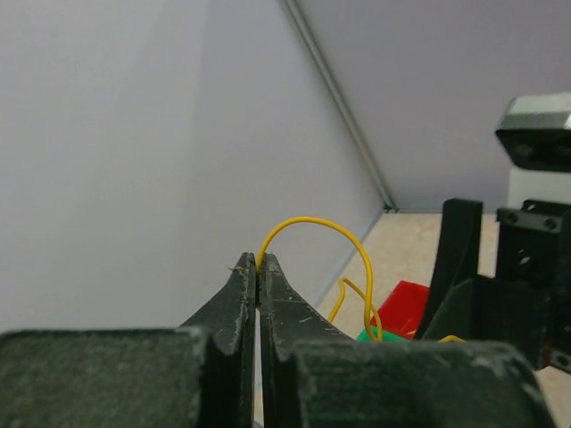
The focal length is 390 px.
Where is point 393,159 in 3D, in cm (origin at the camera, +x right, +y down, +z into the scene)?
(30.0, -15.3, 109.7)

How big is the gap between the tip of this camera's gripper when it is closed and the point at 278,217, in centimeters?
78.5

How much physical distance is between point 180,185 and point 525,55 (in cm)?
70.4

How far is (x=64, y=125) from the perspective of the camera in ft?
2.069

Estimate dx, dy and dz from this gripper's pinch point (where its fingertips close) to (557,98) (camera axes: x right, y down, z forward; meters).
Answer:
(0.147, -0.078, 0.053)

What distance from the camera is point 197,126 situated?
79.3 cm

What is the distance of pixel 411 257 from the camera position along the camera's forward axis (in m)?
0.961

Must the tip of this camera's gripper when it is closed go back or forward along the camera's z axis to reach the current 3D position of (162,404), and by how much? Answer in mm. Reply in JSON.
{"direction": "back", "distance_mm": 109}

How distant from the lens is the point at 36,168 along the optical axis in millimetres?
602

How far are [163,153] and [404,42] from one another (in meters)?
0.575

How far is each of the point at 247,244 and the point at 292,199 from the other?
171 mm

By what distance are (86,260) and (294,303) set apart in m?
0.660

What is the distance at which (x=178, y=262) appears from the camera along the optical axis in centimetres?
76.5

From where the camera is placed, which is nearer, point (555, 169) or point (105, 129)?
point (555, 169)

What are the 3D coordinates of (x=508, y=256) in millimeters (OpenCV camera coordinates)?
(139, 27, 250)

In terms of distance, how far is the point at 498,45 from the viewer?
76.1 cm

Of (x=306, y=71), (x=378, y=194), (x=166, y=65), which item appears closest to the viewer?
(x=166, y=65)

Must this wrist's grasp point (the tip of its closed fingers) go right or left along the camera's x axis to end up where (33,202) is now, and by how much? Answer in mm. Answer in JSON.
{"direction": "left", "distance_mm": 402}

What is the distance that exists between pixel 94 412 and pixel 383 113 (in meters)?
1.057

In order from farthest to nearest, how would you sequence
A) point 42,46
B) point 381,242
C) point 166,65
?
1. point 381,242
2. point 166,65
3. point 42,46

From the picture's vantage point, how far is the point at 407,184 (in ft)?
3.703

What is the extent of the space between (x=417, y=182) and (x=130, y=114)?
0.776 metres

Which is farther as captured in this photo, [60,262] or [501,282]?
[60,262]

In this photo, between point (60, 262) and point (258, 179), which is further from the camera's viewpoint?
point (258, 179)

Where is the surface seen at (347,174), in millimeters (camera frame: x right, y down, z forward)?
(172, -111, 1098)

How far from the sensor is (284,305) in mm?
95

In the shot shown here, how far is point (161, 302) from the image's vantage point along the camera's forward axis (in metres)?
0.741
